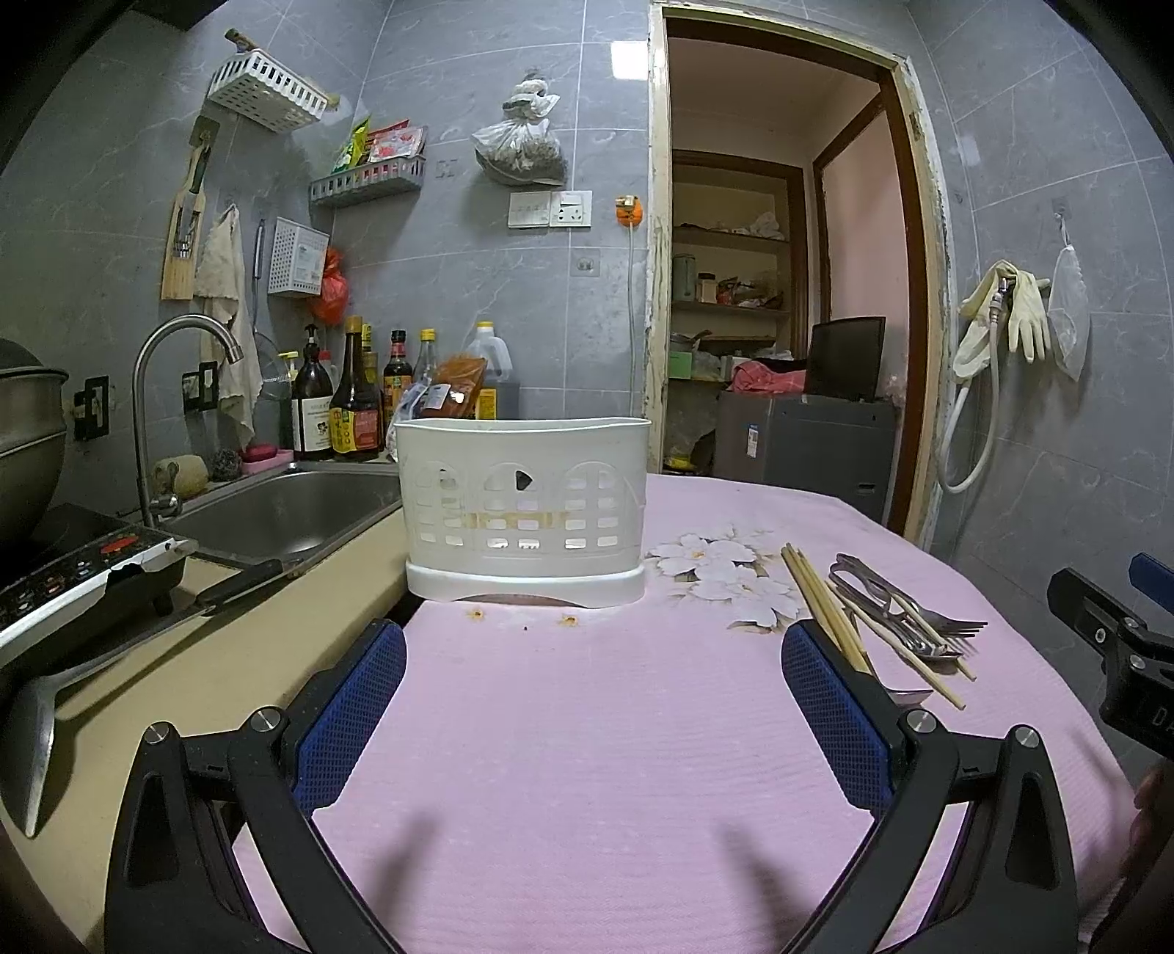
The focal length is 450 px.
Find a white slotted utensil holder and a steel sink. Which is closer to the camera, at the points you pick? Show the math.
White slotted utensil holder: pixel (523, 507), depth ≈ 29.8 cm
Steel sink: pixel (294, 507), depth ≈ 67.1 cm
Comparison: 29.8 < 67.1
Answer: white slotted utensil holder
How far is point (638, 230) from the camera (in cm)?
80.0
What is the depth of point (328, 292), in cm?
77.7
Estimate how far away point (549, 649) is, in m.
0.262
